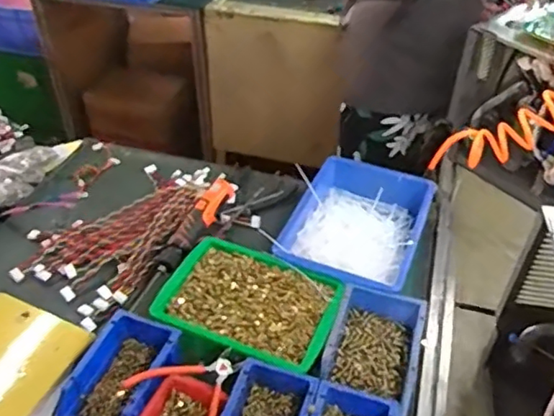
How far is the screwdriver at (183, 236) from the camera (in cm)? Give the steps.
Edge pixels: (234, 184), (129, 308)
Real size across the line of sight ≈ 27.9 cm
Size in the image = √((234 − 129)² + (308 − 184)²) = 162 px
Focal length ≈ 570 px
Depth = focal length × real size ÷ size in the image = 570 × 27.9 ÷ 162 = 98.2 cm
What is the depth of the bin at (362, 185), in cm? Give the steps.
Edge pixels: (294, 209), (415, 252)
Real size across the line of sight ≈ 22.3 cm
Size in the image = √((415 − 294)² + (252 − 209)²) = 128 px
Depth = focal length × real size ÷ size in the image = 570 × 22.3 ÷ 128 = 99.3 cm
